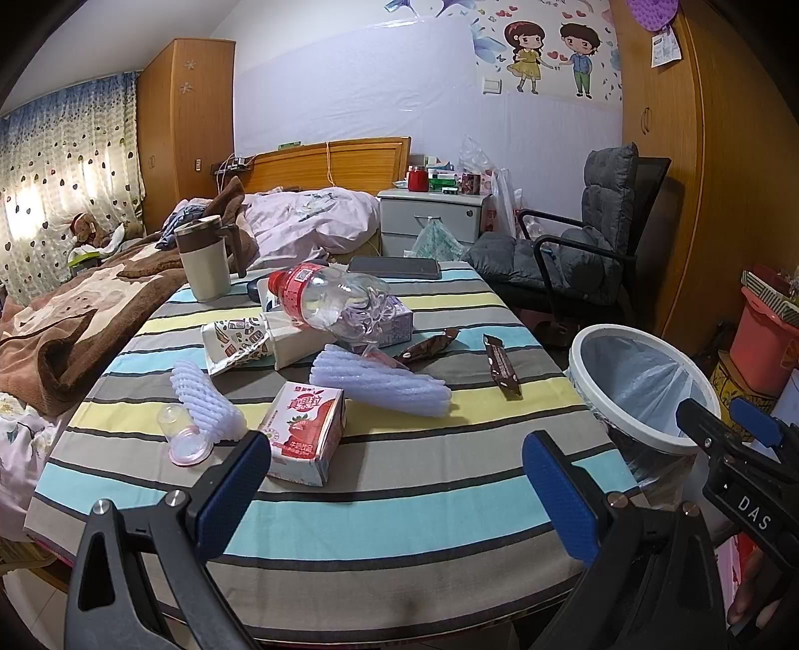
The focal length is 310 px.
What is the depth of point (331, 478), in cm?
19.9
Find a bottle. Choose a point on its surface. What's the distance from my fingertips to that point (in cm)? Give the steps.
Where the fingertips would meet: at (394, 424), depth ~ 13.1 cm
Bottle: at (348, 305), depth ~ 25.4 cm
Forward = object depth - fingertip depth = 25.4 - 13.1 = 12.3 cm
Right of the fingertips ~ -3.9 cm
Down from the fingertips ~ -6.7 cm
Straight-line distance = sqrt(forward**2 + right**2 + down**2) = sqrt(12.3**2 + (-3.9)**2 + (-6.7)**2) = 14.5 cm
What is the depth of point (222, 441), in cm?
22.1
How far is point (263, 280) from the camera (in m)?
0.36
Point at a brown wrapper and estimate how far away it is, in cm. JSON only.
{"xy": [503, 373], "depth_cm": 28.8}
